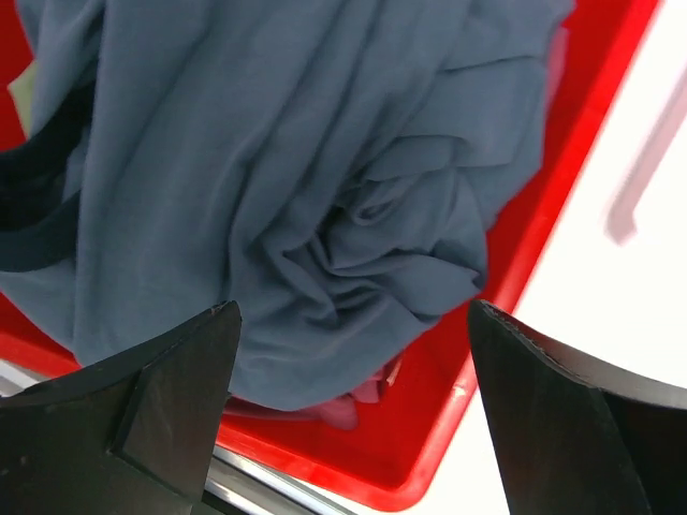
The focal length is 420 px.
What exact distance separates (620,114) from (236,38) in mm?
242

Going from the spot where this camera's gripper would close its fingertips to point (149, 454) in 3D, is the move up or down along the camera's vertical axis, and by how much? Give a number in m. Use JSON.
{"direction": "down", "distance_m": 0.022}

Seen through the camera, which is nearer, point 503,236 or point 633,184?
point 503,236

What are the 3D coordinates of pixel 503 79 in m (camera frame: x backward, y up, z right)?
(-0.157, 0.067, 0.058)

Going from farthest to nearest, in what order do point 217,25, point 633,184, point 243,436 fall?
point 633,184, point 243,436, point 217,25

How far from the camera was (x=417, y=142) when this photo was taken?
158mm

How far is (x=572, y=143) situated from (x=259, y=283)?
153 millimetres

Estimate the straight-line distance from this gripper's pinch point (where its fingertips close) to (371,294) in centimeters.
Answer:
4.8

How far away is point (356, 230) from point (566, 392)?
0.115 metres

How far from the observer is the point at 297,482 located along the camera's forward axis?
288 millimetres

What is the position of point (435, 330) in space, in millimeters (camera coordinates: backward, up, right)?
(-233, -40, 48)

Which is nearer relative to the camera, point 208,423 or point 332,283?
point 208,423

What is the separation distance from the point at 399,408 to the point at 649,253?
0.192 metres

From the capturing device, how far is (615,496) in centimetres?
6.8

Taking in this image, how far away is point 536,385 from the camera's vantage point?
93mm

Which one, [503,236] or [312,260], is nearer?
[312,260]

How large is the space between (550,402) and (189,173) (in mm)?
131

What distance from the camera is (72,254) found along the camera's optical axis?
0.160 metres

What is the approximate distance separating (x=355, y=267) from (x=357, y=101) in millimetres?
72

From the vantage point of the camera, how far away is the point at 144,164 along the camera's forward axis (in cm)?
15.2

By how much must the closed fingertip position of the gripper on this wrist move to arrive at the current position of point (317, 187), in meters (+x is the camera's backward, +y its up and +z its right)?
(-0.005, 0.045, -0.013)

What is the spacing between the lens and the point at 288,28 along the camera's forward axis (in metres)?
0.142

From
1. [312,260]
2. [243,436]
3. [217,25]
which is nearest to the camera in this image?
[217,25]

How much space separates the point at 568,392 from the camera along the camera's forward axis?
7.9cm

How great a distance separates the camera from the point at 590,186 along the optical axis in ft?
0.876

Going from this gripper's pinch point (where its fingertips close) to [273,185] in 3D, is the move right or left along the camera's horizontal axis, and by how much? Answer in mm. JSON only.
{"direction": "left", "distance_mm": 28}

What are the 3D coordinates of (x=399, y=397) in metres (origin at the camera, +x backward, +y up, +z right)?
(-0.241, -0.080, 0.029)
